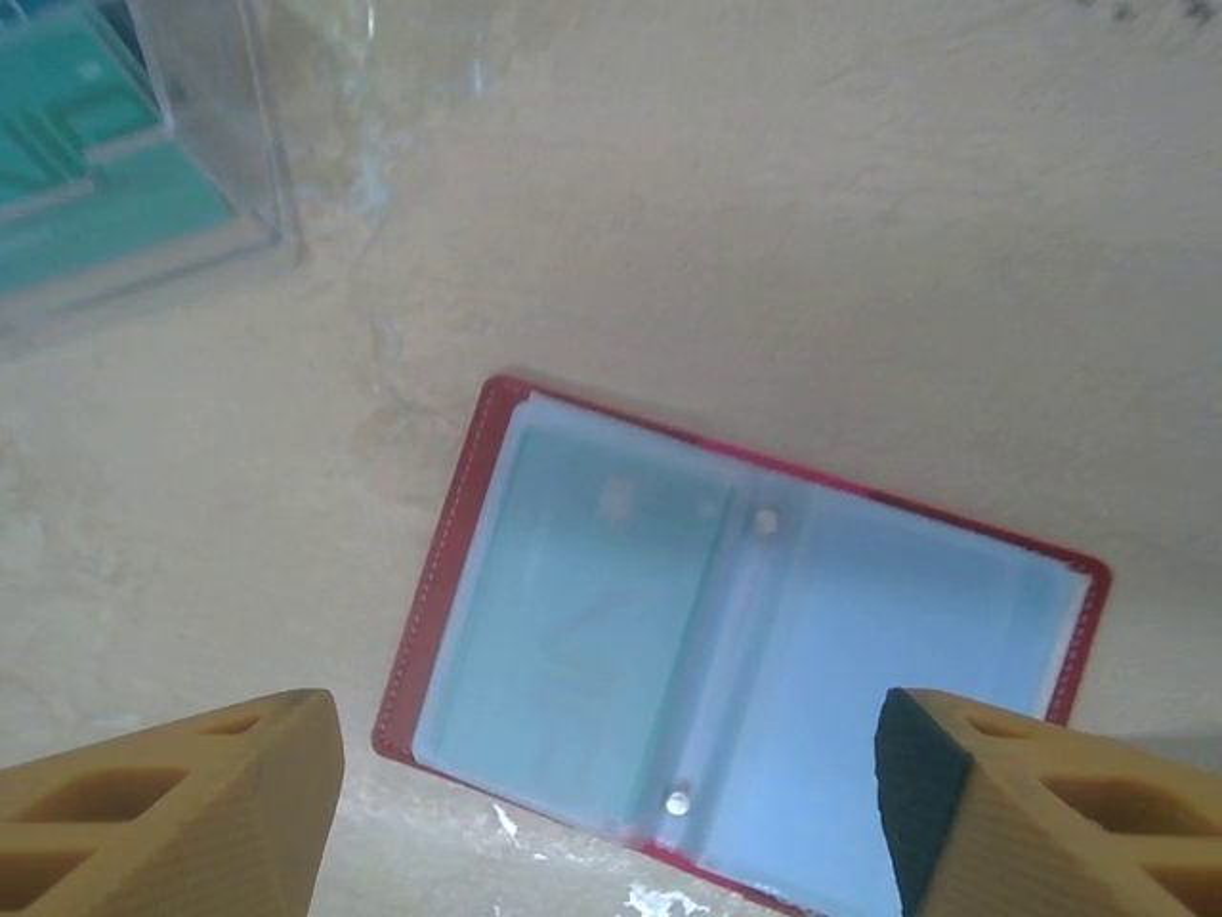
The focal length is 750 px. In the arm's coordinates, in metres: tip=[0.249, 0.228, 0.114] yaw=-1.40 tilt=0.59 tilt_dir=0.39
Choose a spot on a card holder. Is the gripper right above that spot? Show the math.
Card holder: pixel (745, 667)
Where the gripper would land: (668, 631)
Offset right in the picture ≈ 0.019 m
Offset up in the picture ≈ -0.008 m
Picture right, in the arm's axes = (cos(yaw), sin(yaw)) = (cos(-1.40), sin(-1.40)) = (0.170, -0.985)
Picture up, in the arm's axes = (-sin(yaw), cos(yaw)) = (0.985, 0.170)
Move = offset right * picture right + offset up * picture up = 0.019 * (0.170, -0.985) + (-0.008) * (0.985, 0.170) = (-0.005, -0.020) m
New position = tip + move = (0.249, 0.228) + (-0.005, -0.020) = (0.244, 0.208) m
Distance to move = sqrt((-0.005)^2 + (-0.020)^2) = 0.021 m
Lined up (within 0.02 m)? 0.021 >= 0.02, so no
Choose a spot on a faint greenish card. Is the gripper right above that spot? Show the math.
Faint greenish card: pixel (573, 631)
Where the gripper would land: (668, 631)
Offset right in the picture ≈ -0.023 m
Offset up in the picture ≈ 0.000 m
Picture right, in the arm's axes = (cos(yaw), sin(yaw)) = (cos(-1.40), sin(-1.40)) = (0.170, -0.985)
Picture up, in the arm's axes = (-sin(yaw), cos(yaw)) = (0.985, 0.170)
Move = offset right * picture right + offset up * picture up = -0.023 * (0.170, -0.985) + 0.000 * (0.985, 0.170) = (-0.004, 0.023) m
New position = tip + move = (0.249, 0.228) + (-0.004, 0.023) = (0.245, 0.251) m
Distance to move = sqrt((-0.004)^2 + 0.023^2) = 0.023 m
Lined up (within 0.02 m)? 0.023 >= 0.02, so no
